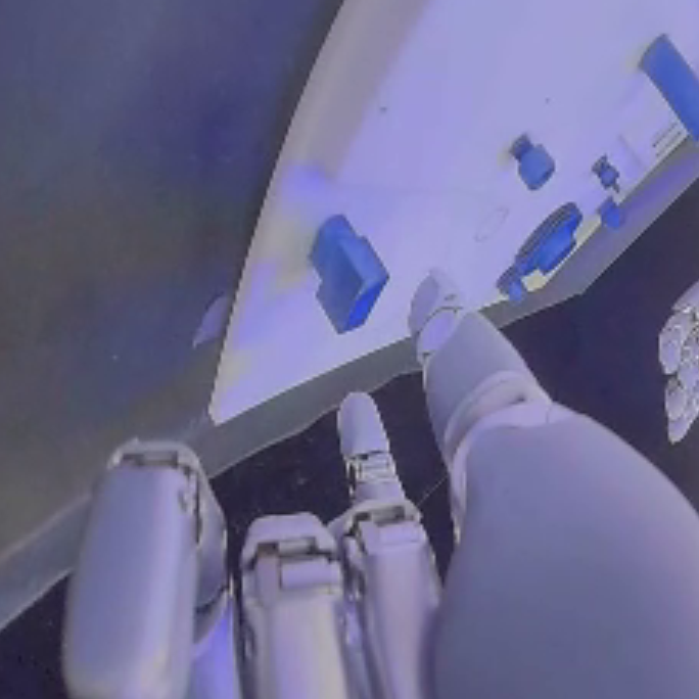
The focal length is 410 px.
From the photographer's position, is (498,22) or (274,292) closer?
(498,22)

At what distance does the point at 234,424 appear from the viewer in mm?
216

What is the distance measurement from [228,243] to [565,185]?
0.218m

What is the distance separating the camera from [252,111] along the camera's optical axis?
0.318 feet

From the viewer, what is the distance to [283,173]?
113 mm

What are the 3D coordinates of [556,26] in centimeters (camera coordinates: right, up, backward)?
(5.1, 7.7, -9.8)

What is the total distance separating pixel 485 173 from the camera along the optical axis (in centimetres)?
15.2

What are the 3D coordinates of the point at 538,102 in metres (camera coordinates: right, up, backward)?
(0.059, 0.072, -0.127)

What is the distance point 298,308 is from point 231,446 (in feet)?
0.309

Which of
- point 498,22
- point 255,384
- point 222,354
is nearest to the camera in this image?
point 498,22

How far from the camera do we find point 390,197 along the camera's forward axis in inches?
5.90

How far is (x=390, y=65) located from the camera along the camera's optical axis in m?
0.089

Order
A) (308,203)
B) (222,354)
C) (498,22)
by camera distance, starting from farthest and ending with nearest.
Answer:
(222,354), (308,203), (498,22)

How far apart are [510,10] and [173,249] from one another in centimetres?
9.7

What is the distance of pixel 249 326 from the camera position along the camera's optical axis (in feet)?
0.519

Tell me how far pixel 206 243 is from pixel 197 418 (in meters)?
0.087

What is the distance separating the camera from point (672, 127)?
9.29 inches

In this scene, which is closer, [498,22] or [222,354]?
[498,22]

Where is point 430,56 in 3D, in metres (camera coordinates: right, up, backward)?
(0.015, 0.056, -0.091)

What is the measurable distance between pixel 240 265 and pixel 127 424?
0.065 meters

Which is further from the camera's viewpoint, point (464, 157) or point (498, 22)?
point (464, 157)

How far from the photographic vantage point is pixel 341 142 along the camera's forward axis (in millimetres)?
102

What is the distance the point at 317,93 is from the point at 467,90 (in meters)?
0.040
